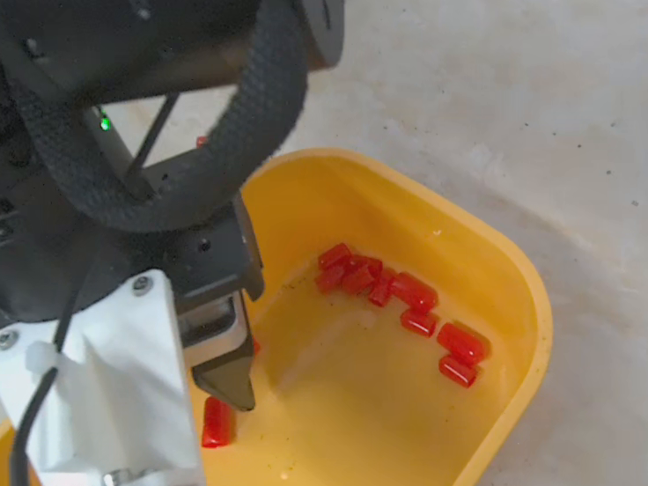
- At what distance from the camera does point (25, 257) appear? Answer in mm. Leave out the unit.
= 155
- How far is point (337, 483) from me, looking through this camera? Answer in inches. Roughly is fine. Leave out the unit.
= 10
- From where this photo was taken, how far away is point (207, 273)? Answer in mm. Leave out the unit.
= 179
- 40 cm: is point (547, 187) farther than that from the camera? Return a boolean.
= False
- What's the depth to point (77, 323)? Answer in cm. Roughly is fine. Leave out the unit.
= 17
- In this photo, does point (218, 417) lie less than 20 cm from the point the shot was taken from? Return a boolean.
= False
